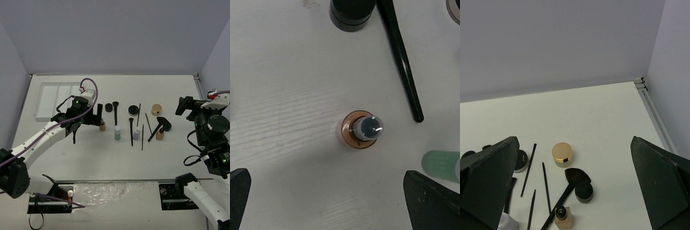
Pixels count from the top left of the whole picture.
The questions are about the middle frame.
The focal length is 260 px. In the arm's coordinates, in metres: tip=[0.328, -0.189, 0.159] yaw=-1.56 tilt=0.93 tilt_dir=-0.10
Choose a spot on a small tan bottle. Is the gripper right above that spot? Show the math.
Small tan bottle: at (361, 129)
Spot straight below the gripper: (313, 166)
Offset right in the image ≈ 0.032 m
Offset up in the image ≈ 0.032 m
Image right, in the arm's axes = (cos(yaw), sin(yaw)) = (cos(-1.56), sin(-1.56)) = (0.011, -1.000)
Image up, in the arm's axes = (-sin(yaw), cos(yaw)) = (1.000, 0.011)
Move = offset right × image right + offset up × image up = 0.032 × (0.011, -1.000) + 0.032 × (1.000, 0.011) = (0.032, -0.032) m
Goal = tip + move = (0.328, -0.189) + (0.032, -0.032) = (0.360, -0.221) m
Distance to move = √(0.032² + (-0.032)²) = 0.045 m
Lined up (within 0.02 m)? 0.045 ≥ 0.02, so no
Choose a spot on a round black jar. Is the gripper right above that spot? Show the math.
Round black jar: at (352, 5)
Spot straight below the gripper: (313, 166)
Offset right in the image ≈ 0.036 m
Offset up in the image ≈ 0.162 m
Image right, in the arm's axes = (cos(yaw), sin(yaw)) = (cos(-1.56), sin(-1.56)) = (0.011, -1.000)
Image up, in the arm's axes = (-sin(yaw), cos(yaw)) = (1.000, 0.011)
Move = offset right × image right + offset up × image up = 0.036 × (0.011, -1.000) + 0.162 × (1.000, 0.011) = (0.162, -0.034) m
Goal = tip + move = (0.328, -0.189) + (0.162, -0.034) = (0.490, -0.223) m
Distance to move = √(0.162² + (-0.034)²) = 0.166 m
Lined up (within 0.02 m)? 0.166 ≥ 0.02, so no
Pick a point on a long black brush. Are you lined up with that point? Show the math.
Long black brush: at (399, 54)
Spot straight below the gripper: (313, 166)
Offset right in the image ≈ 0.093 m
Offset up in the image ≈ 0.123 m
Image right, in the arm's axes = (cos(yaw), sin(yaw)) = (cos(-1.56), sin(-1.56)) = (0.011, -1.000)
Image up, in the arm's axes = (-sin(yaw), cos(yaw)) = (1.000, 0.011)
Move = offset right × image right + offset up × image up = 0.093 × (0.011, -1.000) + 0.123 × (1.000, 0.011) = (0.124, -0.092) m
Goal = tip + move = (0.328, -0.189) + (0.124, -0.092) = (0.452, -0.281) m
Distance to move = √(0.124² + (-0.092)²) = 0.154 m
Lined up (within 0.02 m)? 0.154 ≥ 0.02, so no
